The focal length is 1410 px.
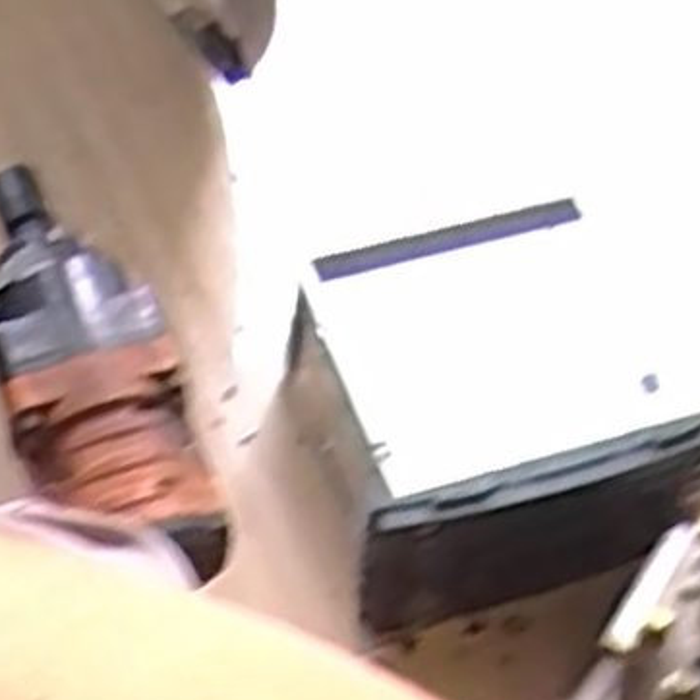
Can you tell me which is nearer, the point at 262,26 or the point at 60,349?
the point at 60,349

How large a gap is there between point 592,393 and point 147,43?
1.290 ft

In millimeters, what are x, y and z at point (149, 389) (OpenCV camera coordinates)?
(-77, 15, 538)

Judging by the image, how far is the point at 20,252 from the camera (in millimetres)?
580

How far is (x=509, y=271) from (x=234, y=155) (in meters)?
0.283

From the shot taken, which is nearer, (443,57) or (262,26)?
(262,26)

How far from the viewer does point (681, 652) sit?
0.677 metres

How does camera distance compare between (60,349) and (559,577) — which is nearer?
(60,349)

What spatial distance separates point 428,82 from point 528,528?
0.445 m

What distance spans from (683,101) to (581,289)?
33.6 centimetres

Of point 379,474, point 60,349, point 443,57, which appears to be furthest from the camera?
point 443,57

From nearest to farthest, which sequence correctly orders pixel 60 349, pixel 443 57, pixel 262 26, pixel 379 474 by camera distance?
pixel 60 349, pixel 379 474, pixel 262 26, pixel 443 57

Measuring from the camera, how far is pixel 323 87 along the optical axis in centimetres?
105.8

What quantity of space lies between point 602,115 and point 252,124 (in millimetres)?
260

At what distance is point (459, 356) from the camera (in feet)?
2.575

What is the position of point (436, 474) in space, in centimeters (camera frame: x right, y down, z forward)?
(4.5, 6.6, 74.2)

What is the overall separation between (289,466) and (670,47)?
0.483m

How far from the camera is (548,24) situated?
1124mm

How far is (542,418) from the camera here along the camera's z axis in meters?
0.778

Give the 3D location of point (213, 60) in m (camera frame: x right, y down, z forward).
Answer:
(-0.093, -0.194, 0.973)

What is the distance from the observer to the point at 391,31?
108.6 centimetres

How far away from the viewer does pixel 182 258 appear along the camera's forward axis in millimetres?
923

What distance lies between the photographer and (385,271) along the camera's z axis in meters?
0.802
